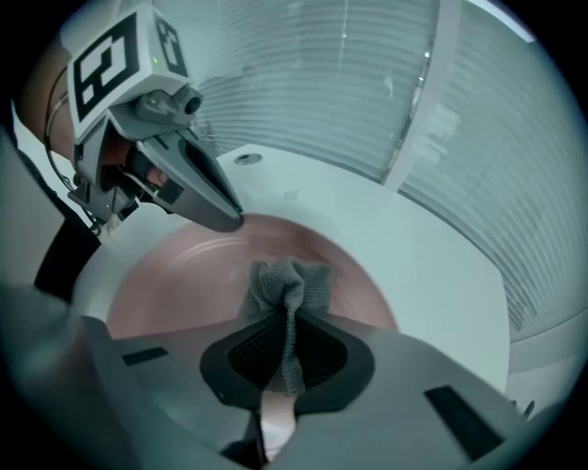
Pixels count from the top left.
Distance between the cloth seen at x=289, y=279 and the surface at x=364, y=237 please
(in inches)
4.4 in

If you measured straight from the surface at x=191, y=289 to the surface at x=166, y=265 with a ruler, what would you get? (in inches)
1.5 in

In three-dimensional space, how far apart are the surface at x=241, y=280 and the surface at x=388, y=154? (in inches)
13.3 in

